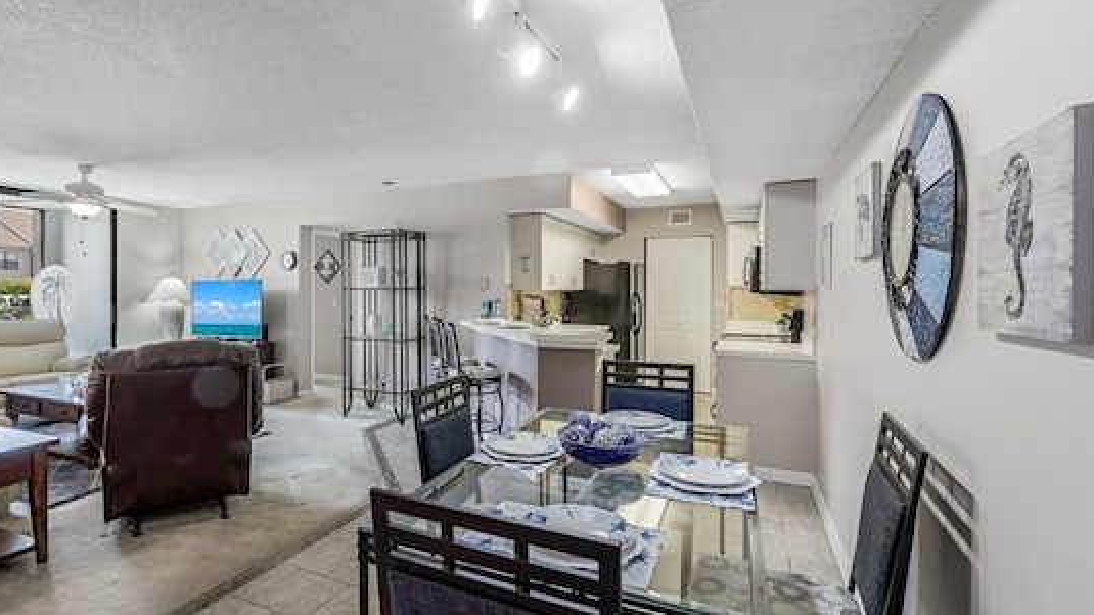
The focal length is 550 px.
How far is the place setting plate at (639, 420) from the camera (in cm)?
252.2
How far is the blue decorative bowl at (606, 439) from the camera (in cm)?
196.1
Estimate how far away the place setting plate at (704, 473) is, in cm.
184.6
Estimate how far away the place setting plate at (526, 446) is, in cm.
217.6
